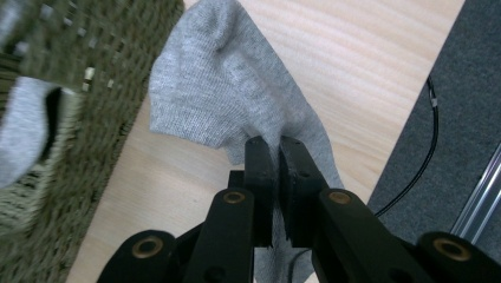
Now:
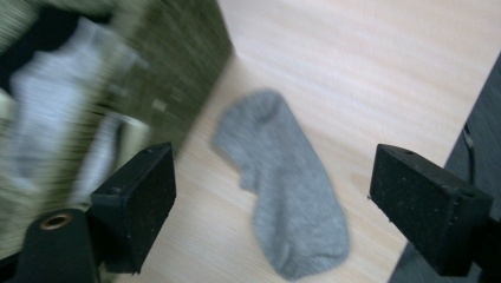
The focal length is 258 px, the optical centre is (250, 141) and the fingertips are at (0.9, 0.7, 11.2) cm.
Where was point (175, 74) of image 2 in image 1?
[111, 34]
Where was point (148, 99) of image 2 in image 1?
[78, 65]
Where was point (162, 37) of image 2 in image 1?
out of view
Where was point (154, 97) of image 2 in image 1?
[85, 62]
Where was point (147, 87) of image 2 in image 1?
[74, 49]
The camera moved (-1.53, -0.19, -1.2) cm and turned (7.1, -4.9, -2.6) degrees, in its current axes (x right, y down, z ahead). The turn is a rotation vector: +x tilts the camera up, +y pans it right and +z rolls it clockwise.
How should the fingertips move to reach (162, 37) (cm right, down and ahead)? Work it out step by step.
Match in image 1: out of view, so can't triangulate
Depth ≈ 12.5 cm
Right of the camera = (x - centre x) × depth / focal length = (162 - 250) × 12.5 / 258 = -4.3 cm
Down from the camera = (y - centre y) × depth / focal length = (37 - 141) × 12.5 / 258 = -5.0 cm
Offset = (right, down, depth) - fingertips = (-4.3, -5.0, 12.5) - (0.9, 0.7, 11.2) = (-5.2, -5.7, 1.3) cm
Would closing now pinch that exact spot? no
